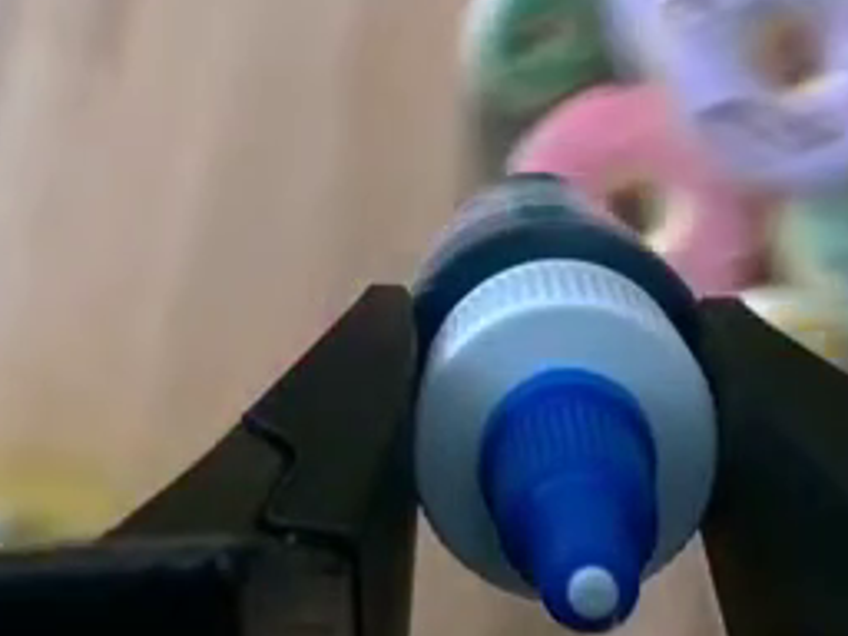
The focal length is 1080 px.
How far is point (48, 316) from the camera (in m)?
0.403
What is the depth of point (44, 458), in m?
0.399
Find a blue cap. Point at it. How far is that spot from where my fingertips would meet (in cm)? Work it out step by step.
Where the fingertips would meet: at (588, 356), depth ≈ 11.0 cm
Blue cap: at (564, 452), depth ≈ 7.9 cm
Forward = object depth - fingertip depth = 7.9 - 11.0 = -3.1 cm
Right of the fingertips ≈ -0.5 cm
Down from the fingertips ≈ 0.2 cm
Straight-line distance = √(forward² + right² + down²) = √((-3.1)² + (-0.5)² + 0.2²) = 3.1 cm
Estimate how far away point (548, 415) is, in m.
0.082
